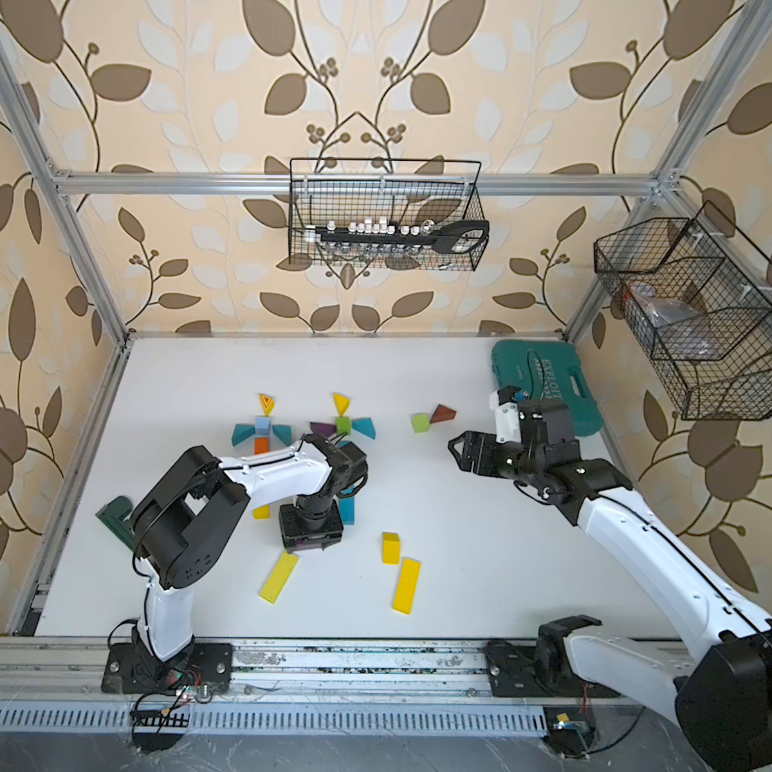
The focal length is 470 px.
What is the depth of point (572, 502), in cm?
57.0
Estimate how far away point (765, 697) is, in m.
0.389
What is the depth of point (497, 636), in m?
0.787
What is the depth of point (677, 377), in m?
0.657
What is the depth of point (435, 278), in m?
1.137
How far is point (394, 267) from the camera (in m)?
1.145
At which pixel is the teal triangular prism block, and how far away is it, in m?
(240, 432), 1.007 m
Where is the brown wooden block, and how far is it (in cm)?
(442, 413), 104.9 cm
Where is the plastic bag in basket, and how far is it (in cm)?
(684, 330), 71.3 cm
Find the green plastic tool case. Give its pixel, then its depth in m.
(540, 369), 1.092 m
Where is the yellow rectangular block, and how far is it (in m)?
(406, 582), 0.848 m
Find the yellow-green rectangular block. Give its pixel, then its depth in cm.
(271, 589), 83.3 cm
